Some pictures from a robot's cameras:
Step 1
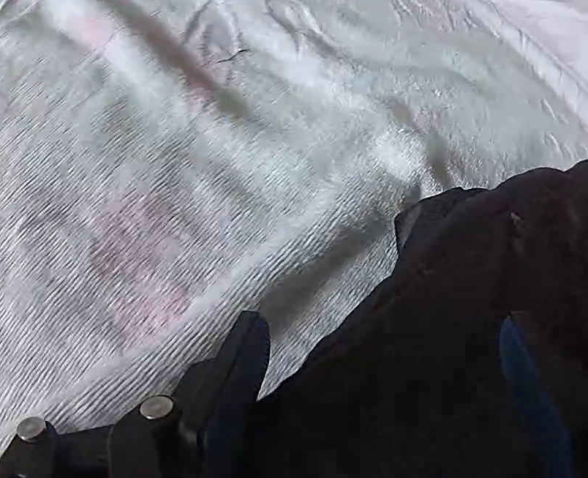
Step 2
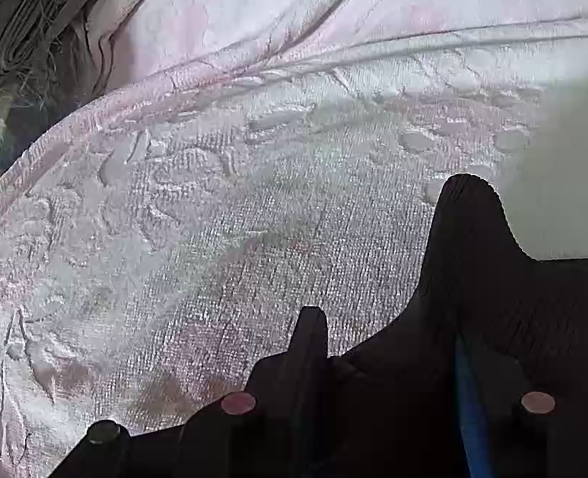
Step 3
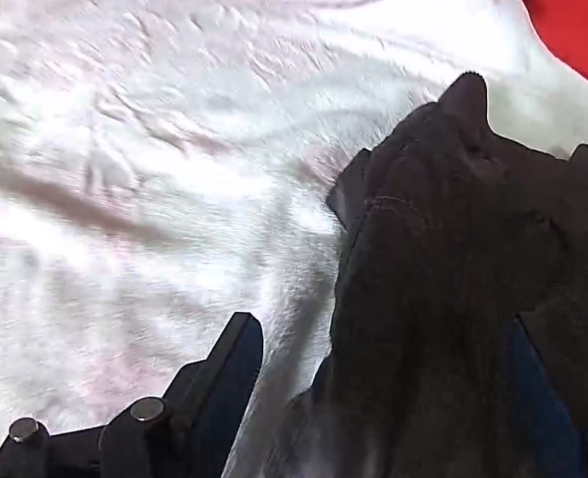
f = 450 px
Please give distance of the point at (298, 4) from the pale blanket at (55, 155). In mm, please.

305 millimeters

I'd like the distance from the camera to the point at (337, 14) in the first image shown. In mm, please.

252 millimeters

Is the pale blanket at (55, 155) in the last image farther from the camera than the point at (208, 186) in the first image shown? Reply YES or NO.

YES

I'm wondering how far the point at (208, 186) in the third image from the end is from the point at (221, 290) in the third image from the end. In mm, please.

44 millimeters

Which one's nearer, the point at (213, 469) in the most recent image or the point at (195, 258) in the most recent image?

The point at (213, 469) in the most recent image

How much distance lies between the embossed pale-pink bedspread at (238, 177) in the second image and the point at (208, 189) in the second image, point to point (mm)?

19 millimeters

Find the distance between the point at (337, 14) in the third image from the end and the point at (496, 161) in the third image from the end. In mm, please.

139 millimeters

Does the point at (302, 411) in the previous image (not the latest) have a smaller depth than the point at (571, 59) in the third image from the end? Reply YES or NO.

YES

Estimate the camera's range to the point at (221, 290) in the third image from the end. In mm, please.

169 millimeters

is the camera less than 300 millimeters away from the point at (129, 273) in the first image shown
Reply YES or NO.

YES

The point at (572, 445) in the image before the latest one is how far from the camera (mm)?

57 millimeters

